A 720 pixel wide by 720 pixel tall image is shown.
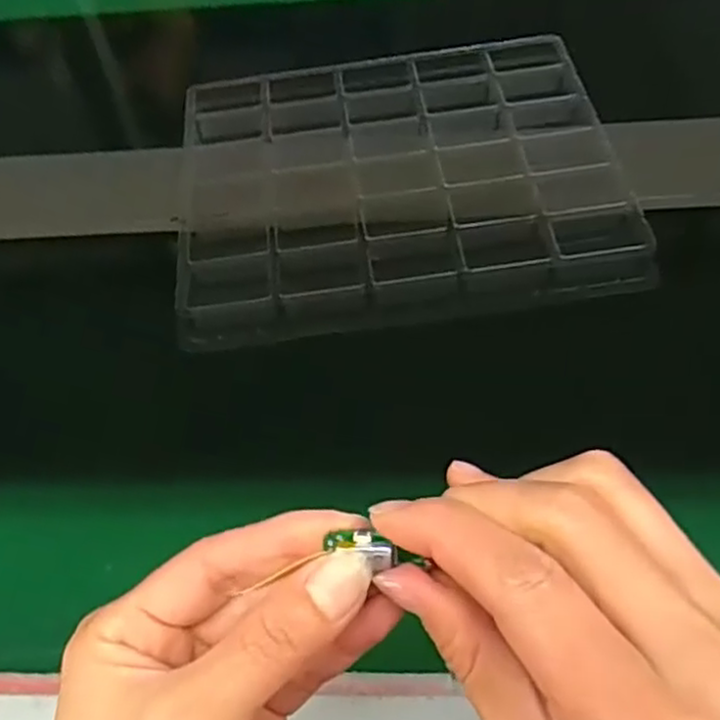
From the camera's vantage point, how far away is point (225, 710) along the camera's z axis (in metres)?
0.170

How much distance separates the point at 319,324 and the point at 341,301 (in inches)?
0.82

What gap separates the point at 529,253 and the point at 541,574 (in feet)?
1.013

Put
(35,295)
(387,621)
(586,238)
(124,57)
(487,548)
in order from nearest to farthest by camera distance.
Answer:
(487,548) → (387,621) → (586,238) → (35,295) → (124,57)

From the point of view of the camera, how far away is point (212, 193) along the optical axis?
0.488 meters

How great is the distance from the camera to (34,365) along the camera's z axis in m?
0.887

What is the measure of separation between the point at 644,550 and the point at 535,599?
34mm

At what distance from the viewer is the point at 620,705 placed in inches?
5.62

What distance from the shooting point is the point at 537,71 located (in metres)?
0.539

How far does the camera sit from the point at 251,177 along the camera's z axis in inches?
19.32

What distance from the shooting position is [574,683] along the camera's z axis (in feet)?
0.485

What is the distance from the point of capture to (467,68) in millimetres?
547

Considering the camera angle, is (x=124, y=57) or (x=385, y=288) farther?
(x=124, y=57)

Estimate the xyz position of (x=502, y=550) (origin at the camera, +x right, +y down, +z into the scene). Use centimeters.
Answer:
(3.2, 4.3, 16.3)

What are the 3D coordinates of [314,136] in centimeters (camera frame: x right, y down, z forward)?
(-3.3, -16.1, 51.9)

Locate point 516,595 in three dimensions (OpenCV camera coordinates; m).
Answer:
(0.034, 0.051, 0.156)

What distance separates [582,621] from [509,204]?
346 mm

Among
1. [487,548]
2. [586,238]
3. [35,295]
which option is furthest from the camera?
[35,295]

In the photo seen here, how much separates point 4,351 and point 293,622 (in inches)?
31.38

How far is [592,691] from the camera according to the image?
14.6cm

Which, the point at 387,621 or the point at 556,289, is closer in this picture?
the point at 387,621

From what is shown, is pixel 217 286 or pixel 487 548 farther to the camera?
pixel 217 286

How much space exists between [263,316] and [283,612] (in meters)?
0.281
